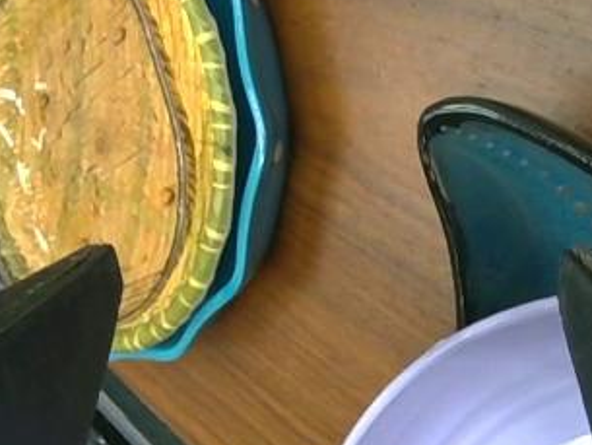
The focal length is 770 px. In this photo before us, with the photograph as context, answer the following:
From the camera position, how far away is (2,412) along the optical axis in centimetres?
10.4

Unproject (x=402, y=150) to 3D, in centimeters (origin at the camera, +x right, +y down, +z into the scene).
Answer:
(3.4, -2.3, 24.0)

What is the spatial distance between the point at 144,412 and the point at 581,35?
0.263m

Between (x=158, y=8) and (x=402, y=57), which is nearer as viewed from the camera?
(x=402, y=57)

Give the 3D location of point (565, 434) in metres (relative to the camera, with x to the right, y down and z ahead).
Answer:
(0.063, 0.049, 0.178)

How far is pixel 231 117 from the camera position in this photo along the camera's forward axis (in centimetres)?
24.6

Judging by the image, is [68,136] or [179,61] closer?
[179,61]

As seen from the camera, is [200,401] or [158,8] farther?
[200,401]

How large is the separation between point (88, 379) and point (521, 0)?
0.148 m

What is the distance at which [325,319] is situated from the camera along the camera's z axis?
0.275 metres

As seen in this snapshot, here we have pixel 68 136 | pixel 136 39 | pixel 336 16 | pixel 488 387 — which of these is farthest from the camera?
pixel 68 136

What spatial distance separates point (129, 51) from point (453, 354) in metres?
0.179

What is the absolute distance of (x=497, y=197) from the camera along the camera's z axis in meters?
0.177

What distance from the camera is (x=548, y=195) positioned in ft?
0.555

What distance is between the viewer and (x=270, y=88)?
254 mm

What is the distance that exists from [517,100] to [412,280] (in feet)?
0.225

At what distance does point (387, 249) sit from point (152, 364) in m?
0.149

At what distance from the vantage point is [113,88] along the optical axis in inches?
11.88

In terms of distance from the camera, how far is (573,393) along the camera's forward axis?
0.174 meters

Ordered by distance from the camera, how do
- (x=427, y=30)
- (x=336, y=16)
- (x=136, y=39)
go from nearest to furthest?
(x=427, y=30) < (x=336, y=16) < (x=136, y=39)

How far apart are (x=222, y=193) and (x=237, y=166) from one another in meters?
0.011

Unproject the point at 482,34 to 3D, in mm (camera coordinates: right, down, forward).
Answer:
(54, -54, 214)

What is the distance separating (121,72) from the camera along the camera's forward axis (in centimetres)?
29.6
